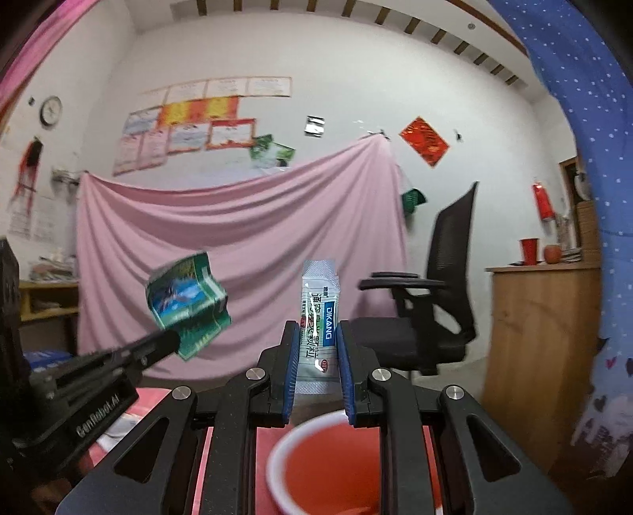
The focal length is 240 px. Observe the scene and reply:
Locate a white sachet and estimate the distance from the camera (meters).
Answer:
[320, 321], 0.125 meters

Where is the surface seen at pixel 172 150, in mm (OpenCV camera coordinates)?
(-822, -658, 1125)

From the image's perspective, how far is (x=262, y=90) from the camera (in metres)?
1.243

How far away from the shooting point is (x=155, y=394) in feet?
1.171

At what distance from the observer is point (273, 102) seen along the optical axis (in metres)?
1.250

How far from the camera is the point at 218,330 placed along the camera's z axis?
0.187m

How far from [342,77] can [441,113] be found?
2.770 feet

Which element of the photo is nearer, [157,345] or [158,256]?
[157,345]

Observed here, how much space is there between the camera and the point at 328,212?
1209 millimetres

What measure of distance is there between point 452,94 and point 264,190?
1963 mm

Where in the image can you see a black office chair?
[443, 300]

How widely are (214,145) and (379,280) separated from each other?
46.39 inches

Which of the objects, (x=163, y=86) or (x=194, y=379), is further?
(x=163, y=86)

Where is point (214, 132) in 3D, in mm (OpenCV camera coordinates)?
(-575, -760, 1176)

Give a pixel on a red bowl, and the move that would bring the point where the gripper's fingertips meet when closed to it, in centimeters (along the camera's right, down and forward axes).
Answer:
(277, 452), offset (-5.2, 22.3, 13.1)

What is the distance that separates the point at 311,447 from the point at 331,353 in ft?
0.999

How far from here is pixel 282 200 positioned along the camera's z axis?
3.852 feet

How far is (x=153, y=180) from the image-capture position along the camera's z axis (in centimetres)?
109.7

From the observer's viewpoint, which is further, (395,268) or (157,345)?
(395,268)

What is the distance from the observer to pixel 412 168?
1376 millimetres
